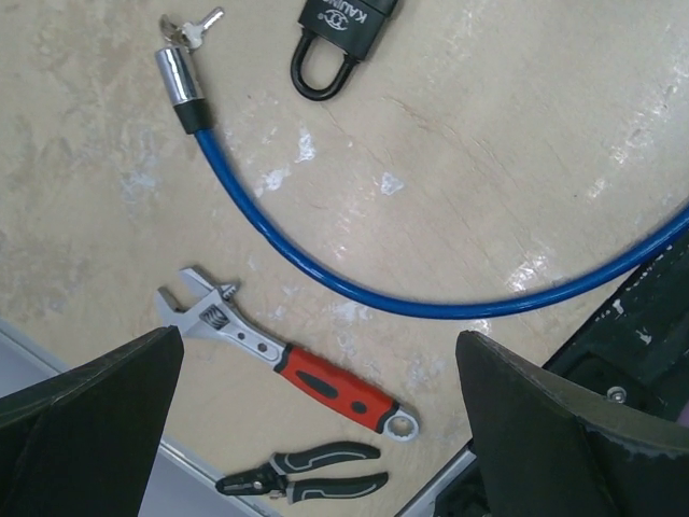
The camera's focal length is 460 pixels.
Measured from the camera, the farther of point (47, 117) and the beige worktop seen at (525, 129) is point (47, 117).
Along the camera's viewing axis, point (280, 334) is 0.403 meters out.
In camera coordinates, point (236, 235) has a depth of 0.386 meters.
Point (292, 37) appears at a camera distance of 0.333 meters.
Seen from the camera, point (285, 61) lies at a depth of 0.338 meters.
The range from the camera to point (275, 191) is 0.368 meters.
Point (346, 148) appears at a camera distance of 0.347 meters.
